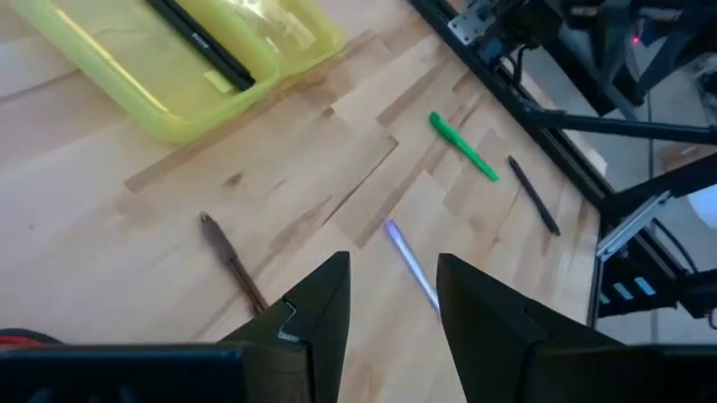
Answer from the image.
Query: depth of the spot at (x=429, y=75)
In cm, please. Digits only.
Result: 55.2
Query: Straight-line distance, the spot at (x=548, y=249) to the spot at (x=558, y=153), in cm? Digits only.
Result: 20.9
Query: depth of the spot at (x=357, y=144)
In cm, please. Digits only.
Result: 41.1
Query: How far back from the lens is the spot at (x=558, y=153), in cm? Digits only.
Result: 64.3
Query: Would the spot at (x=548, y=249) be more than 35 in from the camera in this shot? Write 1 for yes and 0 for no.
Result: 0
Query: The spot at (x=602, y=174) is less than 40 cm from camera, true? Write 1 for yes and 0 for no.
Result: 0
